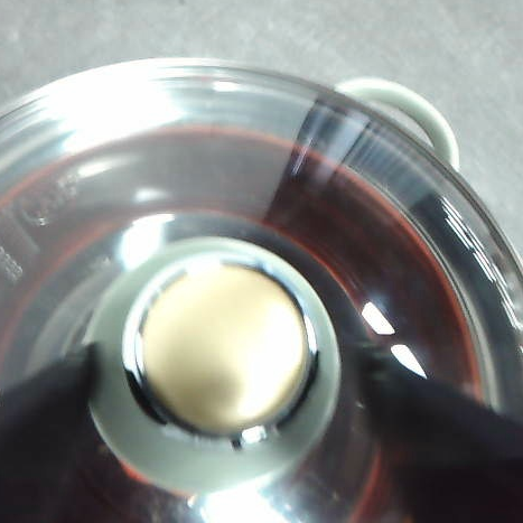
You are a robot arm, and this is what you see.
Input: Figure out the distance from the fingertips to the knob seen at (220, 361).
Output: 1.2 centimetres
